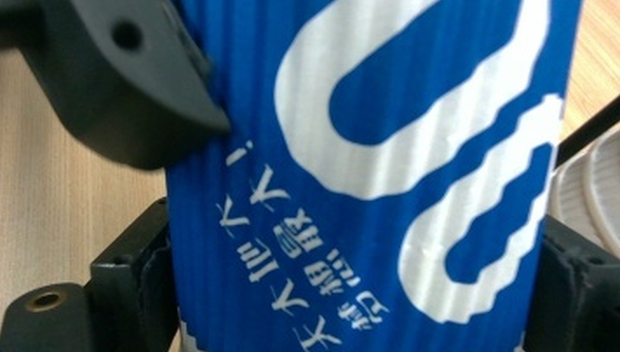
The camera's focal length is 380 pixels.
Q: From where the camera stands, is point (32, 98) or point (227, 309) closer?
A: point (227, 309)
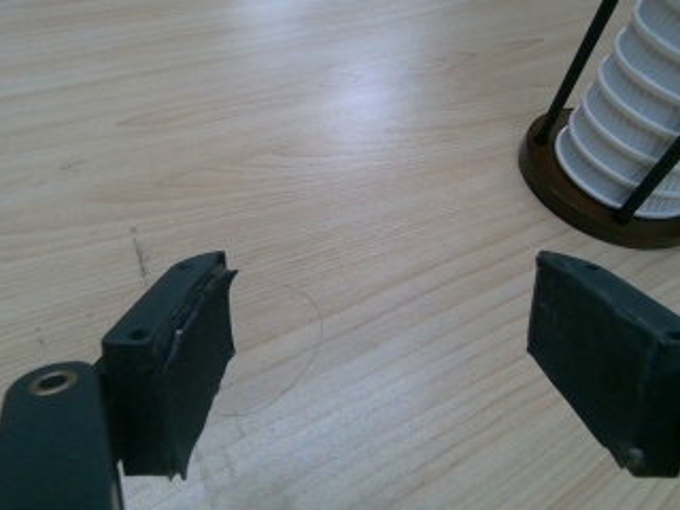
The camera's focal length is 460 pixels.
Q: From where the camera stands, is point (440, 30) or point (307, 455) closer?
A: point (307, 455)
